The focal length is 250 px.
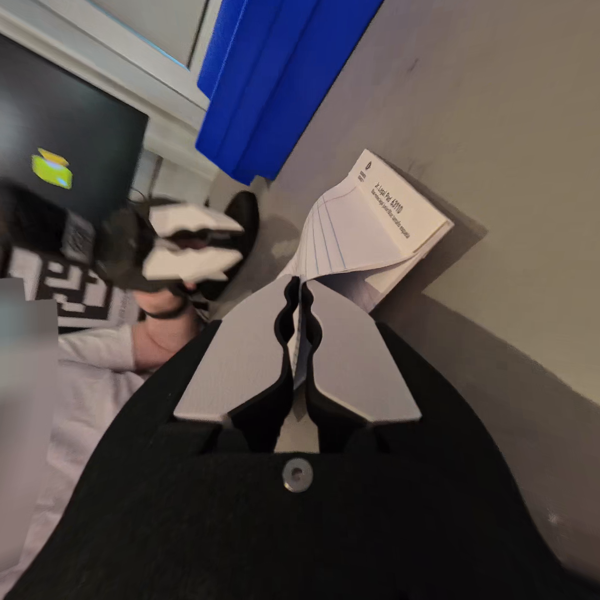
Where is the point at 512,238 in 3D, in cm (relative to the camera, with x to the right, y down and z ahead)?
(9.9, -2.8, 11.7)

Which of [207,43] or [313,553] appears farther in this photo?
[207,43]

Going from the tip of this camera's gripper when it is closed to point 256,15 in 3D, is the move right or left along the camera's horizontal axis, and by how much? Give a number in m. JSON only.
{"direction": "left", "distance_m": 0.035}

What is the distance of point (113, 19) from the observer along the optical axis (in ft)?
5.816

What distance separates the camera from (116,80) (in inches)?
68.35

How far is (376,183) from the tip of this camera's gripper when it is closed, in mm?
89

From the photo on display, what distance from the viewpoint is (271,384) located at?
0.070m

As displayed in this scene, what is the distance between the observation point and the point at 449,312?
132mm

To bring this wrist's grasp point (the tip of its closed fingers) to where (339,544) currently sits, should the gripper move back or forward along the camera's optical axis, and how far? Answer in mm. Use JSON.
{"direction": "back", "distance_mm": 102}

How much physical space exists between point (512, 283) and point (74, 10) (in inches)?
118.20

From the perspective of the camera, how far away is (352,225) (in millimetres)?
154

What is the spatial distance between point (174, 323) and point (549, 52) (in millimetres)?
451

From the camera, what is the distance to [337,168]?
23.2 centimetres

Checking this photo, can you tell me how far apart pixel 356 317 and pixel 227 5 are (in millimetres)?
475

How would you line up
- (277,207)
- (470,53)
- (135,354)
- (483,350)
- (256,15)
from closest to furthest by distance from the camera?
(483,350) < (470,53) < (256,15) < (277,207) < (135,354)

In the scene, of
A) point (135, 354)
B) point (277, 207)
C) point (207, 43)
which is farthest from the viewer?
point (207, 43)

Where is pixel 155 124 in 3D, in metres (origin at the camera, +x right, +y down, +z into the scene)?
(-1.199, -1.456, 2.089)

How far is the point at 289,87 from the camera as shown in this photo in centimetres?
25.9

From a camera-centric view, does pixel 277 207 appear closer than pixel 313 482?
No

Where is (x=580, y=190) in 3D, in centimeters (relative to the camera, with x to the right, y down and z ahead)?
(11.3, -4.4, 10.2)

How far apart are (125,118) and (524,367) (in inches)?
66.77

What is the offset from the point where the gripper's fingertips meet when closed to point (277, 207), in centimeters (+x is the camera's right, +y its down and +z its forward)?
(-2.7, -10.6, 17.1)

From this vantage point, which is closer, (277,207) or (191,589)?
(191,589)

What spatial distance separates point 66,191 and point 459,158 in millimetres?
1948

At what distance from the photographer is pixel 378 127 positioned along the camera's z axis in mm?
201

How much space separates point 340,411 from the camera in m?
0.066

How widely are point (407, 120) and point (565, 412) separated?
19.1cm
